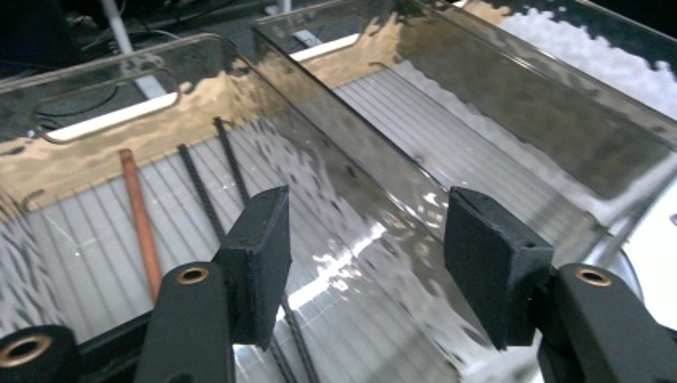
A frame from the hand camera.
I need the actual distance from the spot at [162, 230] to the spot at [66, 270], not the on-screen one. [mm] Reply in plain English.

The distance separating the spot at [162, 230] and the spot at [66, 270] is roughly 54 mm.

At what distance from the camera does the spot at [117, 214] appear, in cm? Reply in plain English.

The z-distance from the camera to the spot at [117, 214] is 22.4 cm.

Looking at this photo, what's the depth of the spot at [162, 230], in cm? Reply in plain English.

The spot at [162, 230] lies at roughly 22.1 cm from the camera.

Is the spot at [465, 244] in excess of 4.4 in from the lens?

no

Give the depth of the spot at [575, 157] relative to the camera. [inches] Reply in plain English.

The spot at [575, 157] is at a depth of 10.4 in.

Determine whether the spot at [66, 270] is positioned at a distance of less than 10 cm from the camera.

no

